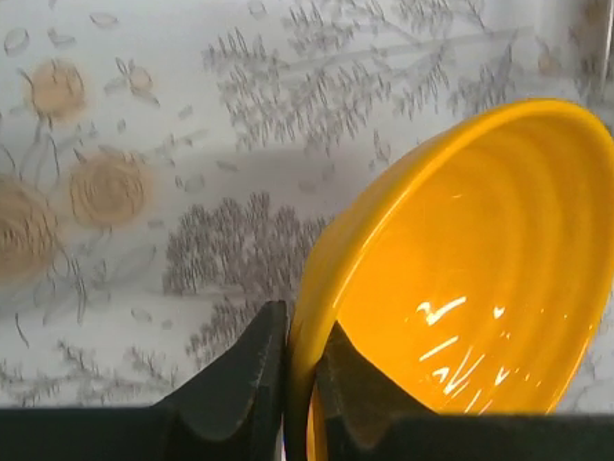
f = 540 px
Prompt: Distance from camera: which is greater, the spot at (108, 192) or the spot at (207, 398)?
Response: The spot at (108, 192), it's more distant.

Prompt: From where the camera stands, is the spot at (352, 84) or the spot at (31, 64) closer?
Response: The nearer one is the spot at (31, 64).

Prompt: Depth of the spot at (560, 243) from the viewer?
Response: I'd estimate 0.171 meters.

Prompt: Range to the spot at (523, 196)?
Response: The depth is 0.164 meters.

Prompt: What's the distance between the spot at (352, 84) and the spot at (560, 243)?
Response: About 0.114 meters apart.

